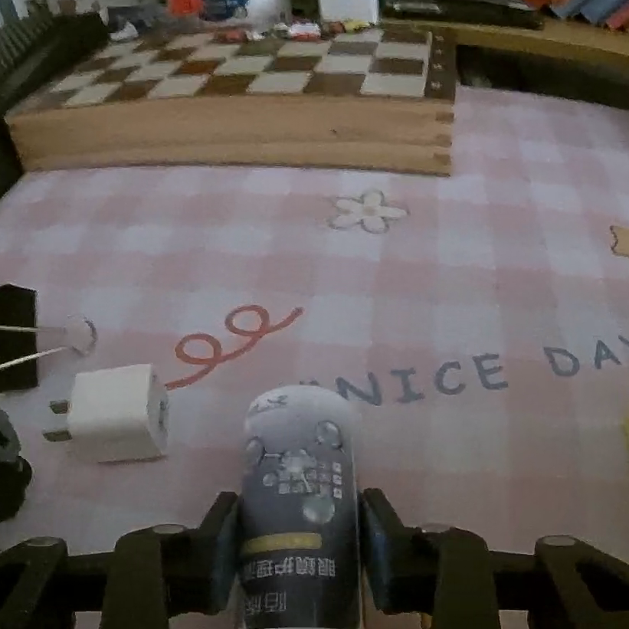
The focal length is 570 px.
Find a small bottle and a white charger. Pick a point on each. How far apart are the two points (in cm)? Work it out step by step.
Small bottle: pixel (299, 512), depth ≈ 12.2 cm
White charger: pixel (119, 414), depth ≈ 17.8 cm
Offset across the image ≈ 6.1 cm
Depth offset = 17.8 − 12.2 = 5.6 cm
Distance = √(offset across the image² + depth offset²) = √(6.1² + 5.6²) = 8.3 cm
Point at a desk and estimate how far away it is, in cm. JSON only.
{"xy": [492, 296], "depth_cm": 23.3}
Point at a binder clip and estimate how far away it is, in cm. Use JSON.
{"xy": [8, 339], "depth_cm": 20.4}
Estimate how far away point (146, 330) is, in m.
0.236
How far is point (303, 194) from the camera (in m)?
0.293
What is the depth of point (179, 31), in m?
0.387
